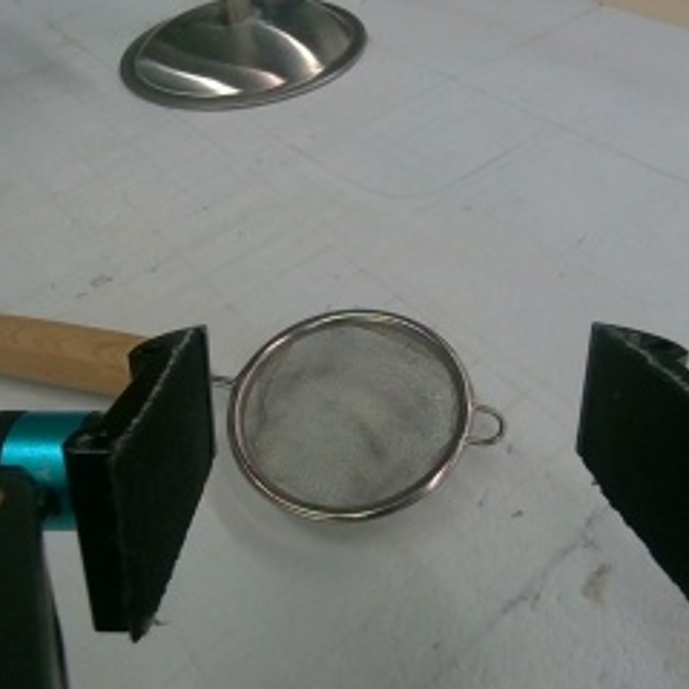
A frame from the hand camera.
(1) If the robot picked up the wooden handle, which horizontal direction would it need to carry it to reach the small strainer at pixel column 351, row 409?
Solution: right
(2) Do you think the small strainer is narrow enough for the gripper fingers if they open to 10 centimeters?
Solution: yes
